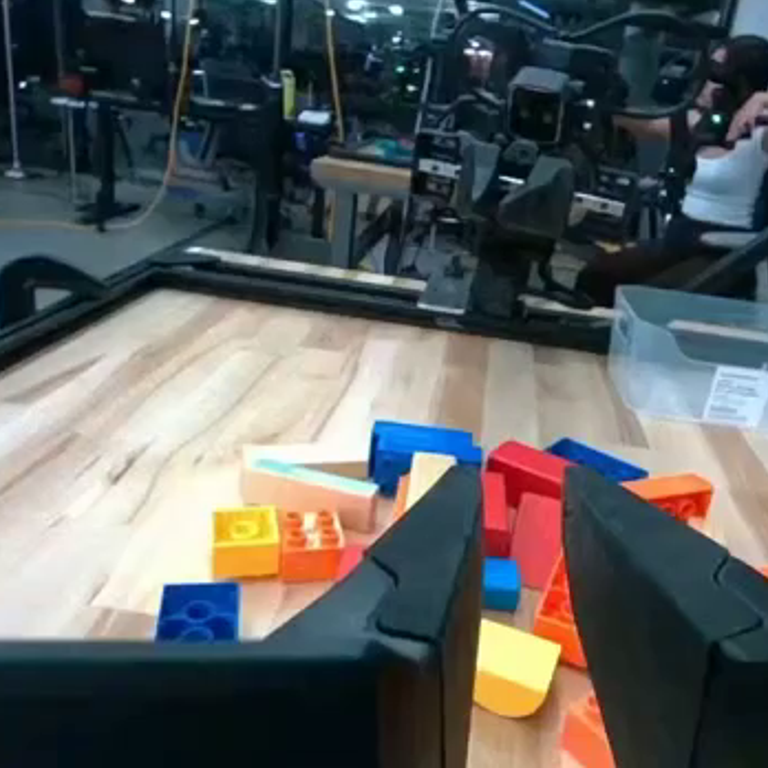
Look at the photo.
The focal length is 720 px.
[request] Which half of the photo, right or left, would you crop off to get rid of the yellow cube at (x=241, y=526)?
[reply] Left
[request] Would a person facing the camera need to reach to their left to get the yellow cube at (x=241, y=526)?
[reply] No
